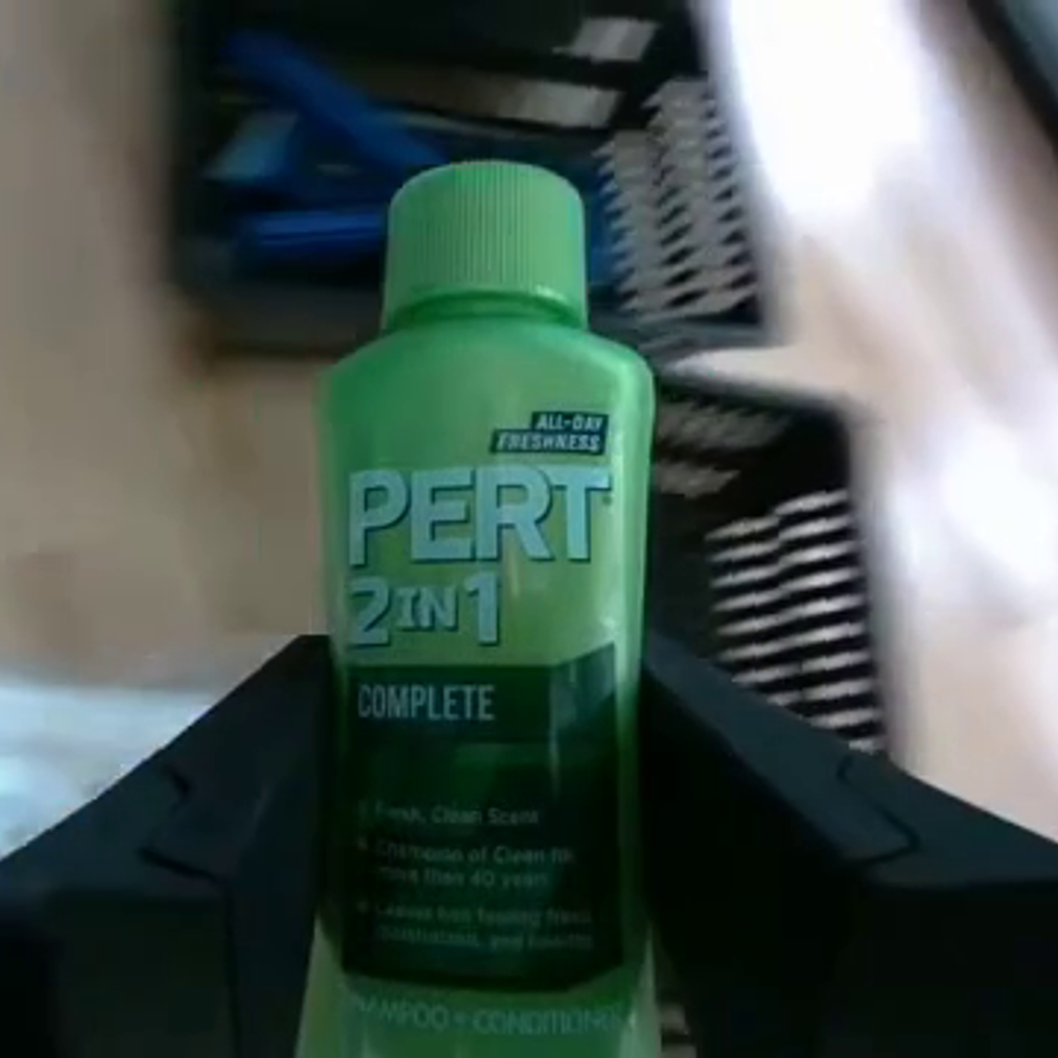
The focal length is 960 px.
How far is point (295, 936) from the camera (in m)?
0.081
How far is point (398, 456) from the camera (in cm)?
9.1
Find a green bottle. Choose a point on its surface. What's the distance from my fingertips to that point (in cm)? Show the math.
Where the fingertips would meet: pixel (491, 685), depth ≈ 10.9 cm
Green bottle: pixel (483, 415), depth ≈ 9.0 cm
Ahead = object depth - fingertip depth = 9.0 - 10.9 = -1.9 cm
Right of the fingertips ≈ -0.3 cm
Down from the fingertips ≈ -2.8 cm
Total distance = sqrt(ahead^2 + right^2 + down^2) = sqrt((-1.9)^2 + (-0.3)^2 + (-2.8)^2) = 3.4 cm
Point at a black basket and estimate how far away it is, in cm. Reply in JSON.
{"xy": [595, 101], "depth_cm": 29.3}
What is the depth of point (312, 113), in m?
0.257
